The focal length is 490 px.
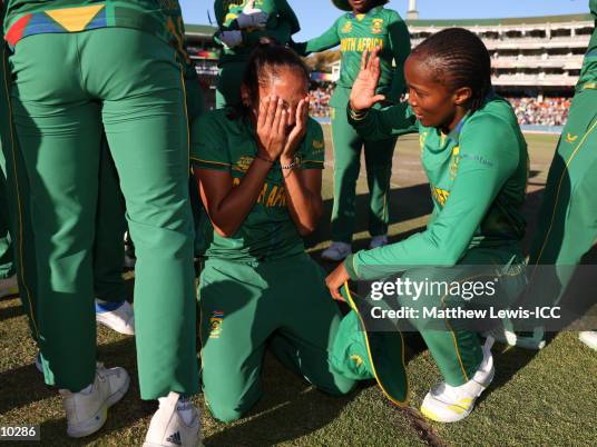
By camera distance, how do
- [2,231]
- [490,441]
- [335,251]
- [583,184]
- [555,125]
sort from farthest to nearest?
[555,125] → [335,251] → [2,231] → [583,184] → [490,441]

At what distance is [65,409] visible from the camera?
1.93 metres

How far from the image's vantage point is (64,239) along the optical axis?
1.69 metres

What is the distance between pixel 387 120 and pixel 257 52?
91 centimetres

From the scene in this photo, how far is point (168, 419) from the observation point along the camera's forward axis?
1.74m

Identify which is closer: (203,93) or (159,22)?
(159,22)

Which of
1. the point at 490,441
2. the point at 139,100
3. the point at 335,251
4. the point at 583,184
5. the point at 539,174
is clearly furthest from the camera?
the point at 539,174

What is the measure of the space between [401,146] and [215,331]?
11707 millimetres

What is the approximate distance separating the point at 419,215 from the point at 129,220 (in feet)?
13.7

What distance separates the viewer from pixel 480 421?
204 centimetres

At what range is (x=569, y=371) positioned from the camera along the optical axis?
7.99 feet

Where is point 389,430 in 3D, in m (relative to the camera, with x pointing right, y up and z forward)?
(0.36, -0.83, 1.96)

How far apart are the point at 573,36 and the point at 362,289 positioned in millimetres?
61557

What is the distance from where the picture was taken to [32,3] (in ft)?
4.91

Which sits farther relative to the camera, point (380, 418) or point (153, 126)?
point (380, 418)

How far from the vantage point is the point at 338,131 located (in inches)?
158

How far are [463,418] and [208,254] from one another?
53.7 inches

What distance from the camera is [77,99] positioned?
157cm

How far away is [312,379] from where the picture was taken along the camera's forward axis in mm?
2227

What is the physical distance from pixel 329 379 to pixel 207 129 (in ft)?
4.05

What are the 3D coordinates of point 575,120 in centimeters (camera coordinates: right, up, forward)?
(144, 54, 257)

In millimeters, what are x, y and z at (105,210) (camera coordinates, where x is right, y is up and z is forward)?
(-937, 62, 2382)
